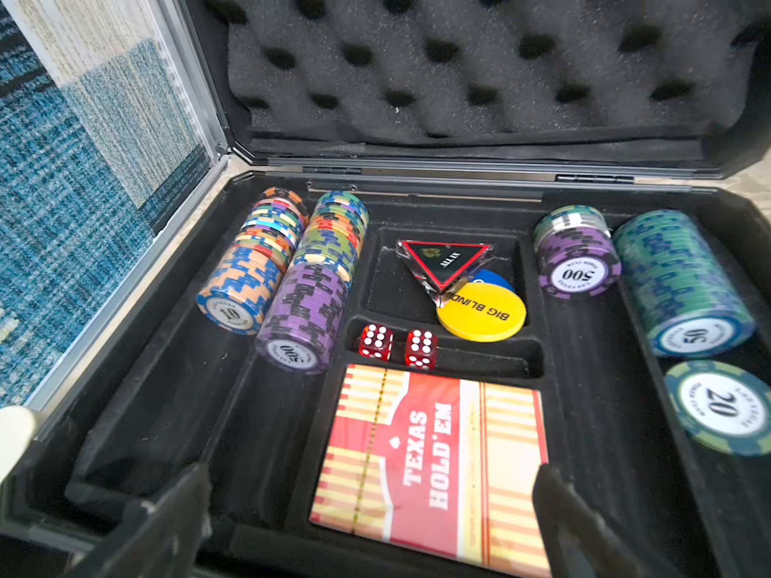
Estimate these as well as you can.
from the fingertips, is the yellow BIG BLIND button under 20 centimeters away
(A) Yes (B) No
(A)
